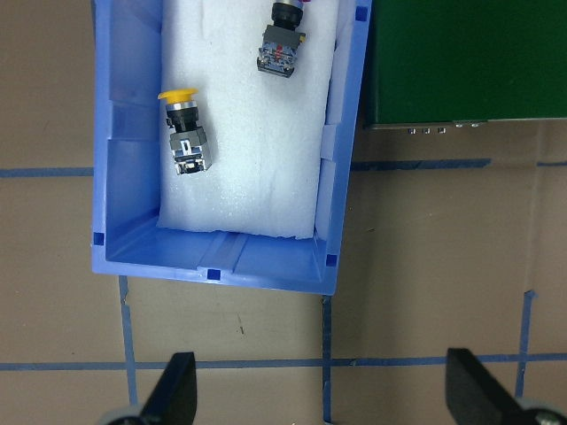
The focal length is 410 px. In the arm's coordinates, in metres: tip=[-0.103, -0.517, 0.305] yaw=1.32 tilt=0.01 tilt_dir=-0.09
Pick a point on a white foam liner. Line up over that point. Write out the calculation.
White foam liner: pixel (248, 177)
Spot straight below the gripper: (299, 235)
Offset right in the image ≈ -0.051 m
Offset up in the image ≈ 0.063 m
Image right, in the arm's axes = (cos(yaw), sin(yaw)) = (cos(1.32), sin(1.32)) = (0.248, 0.969)
Image up, in the arm's axes = (-sin(yaw), cos(yaw)) = (-0.969, 0.248)
Move = offset right * image right + offset up * image up = -0.051 * (0.248, 0.969) + 0.063 * (-0.969, 0.248) = (-0.074, -0.034) m
Target = tip + move = (-0.103, -0.517) + (-0.074, -0.034) = (-0.177, -0.551) m
Length of the move = sqrt((-0.074)^2 + (-0.034)^2) = 0.081 m
Lined up to begin with (within 0.02 m)? 0.081 >= 0.02, so no
